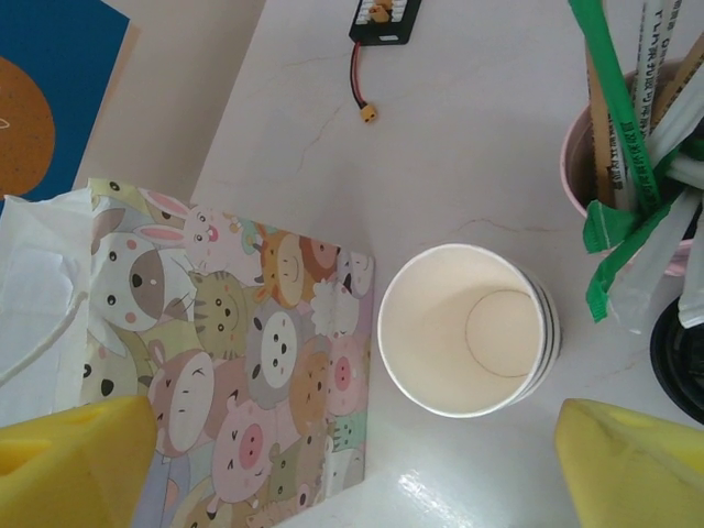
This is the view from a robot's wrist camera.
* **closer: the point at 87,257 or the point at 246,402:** point at 87,257
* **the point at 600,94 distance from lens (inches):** 8
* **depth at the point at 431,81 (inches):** 16
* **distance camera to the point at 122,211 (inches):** 8
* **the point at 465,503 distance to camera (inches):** 13
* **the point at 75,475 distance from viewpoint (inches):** 3
